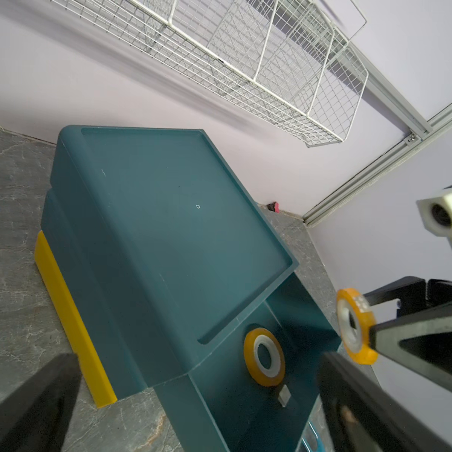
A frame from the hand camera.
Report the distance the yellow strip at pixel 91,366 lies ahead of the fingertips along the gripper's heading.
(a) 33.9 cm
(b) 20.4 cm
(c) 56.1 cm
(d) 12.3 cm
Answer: d
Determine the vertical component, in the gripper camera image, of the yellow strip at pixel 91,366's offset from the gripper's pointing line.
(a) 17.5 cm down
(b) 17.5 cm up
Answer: a
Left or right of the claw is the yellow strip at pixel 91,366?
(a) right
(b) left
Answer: b
